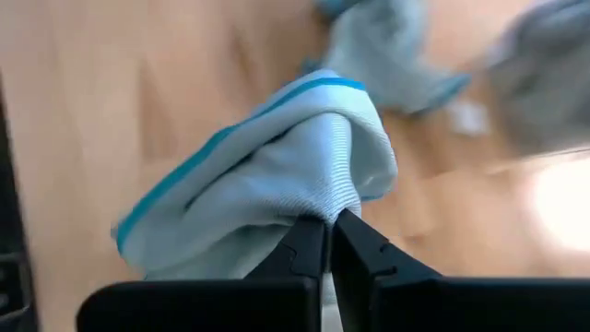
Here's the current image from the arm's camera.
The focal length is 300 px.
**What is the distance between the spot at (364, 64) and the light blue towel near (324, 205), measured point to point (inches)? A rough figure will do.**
approx. 8 inches

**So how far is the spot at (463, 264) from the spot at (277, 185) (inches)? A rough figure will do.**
approx. 11 inches

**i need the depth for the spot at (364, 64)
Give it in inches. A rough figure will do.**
approx. 11 inches

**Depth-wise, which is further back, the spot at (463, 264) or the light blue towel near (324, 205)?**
the spot at (463, 264)

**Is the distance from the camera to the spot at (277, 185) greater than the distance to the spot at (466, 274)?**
no

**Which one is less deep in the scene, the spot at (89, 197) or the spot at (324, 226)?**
the spot at (324, 226)

